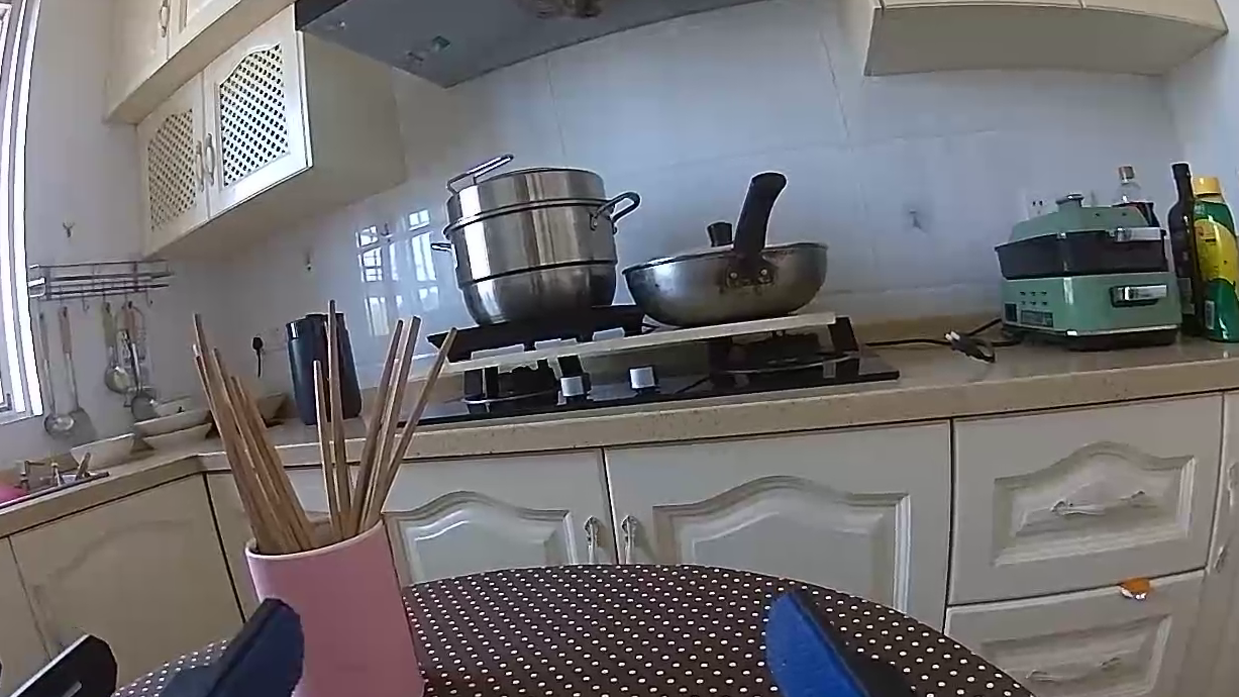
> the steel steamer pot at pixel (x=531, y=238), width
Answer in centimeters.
29.4
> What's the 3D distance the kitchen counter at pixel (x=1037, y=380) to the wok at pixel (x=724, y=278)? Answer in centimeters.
42.8
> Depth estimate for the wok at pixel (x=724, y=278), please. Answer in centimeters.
78.8
